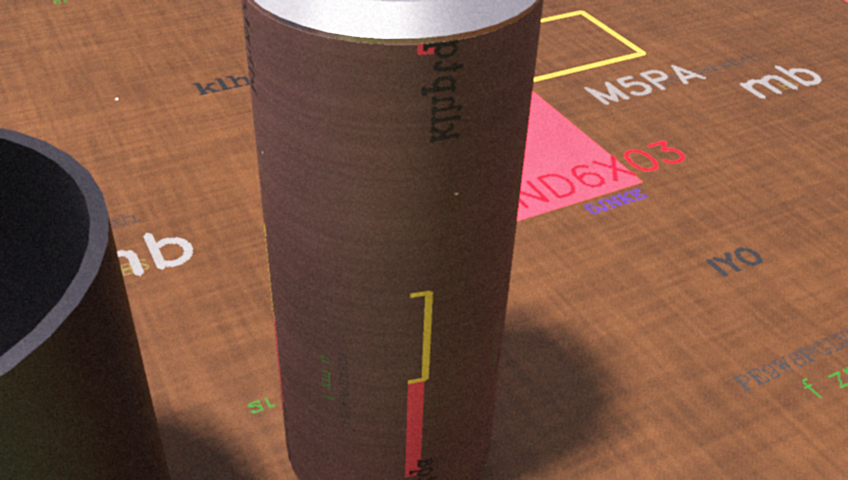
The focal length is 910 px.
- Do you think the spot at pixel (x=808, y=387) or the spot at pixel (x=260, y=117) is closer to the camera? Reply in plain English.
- Of the spot at pixel (x=808, y=387) and the spot at pixel (x=260, y=117), the lower depth value goes to the spot at pixel (x=260, y=117).
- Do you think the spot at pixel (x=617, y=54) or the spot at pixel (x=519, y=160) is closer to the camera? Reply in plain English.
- Of the spot at pixel (x=617, y=54) and the spot at pixel (x=519, y=160), the lower depth value goes to the spot at pixel (x=519, y=160).
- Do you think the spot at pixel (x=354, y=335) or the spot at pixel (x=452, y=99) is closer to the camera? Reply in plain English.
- Of the spot at pixel (x=354, y=335) and the spot at pixel (x=452, y=99), the lower depth value goes to the spot at pixel (x=452, y=99).
